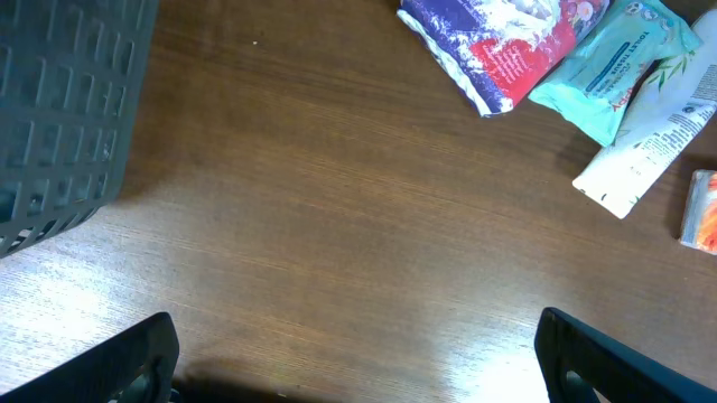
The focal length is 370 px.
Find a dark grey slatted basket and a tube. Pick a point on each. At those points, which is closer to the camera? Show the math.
Dark grey slatted basket: at (73, 43), depth ≈ 22.8 cm
Tube: at (673, 106), depth ≈ 31.7 cm
Compare the depths: 22.8 < 31.7
Closer: dark grey slatted basket
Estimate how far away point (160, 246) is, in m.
0.36
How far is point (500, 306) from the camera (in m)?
0.37
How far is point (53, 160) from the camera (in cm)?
23.9
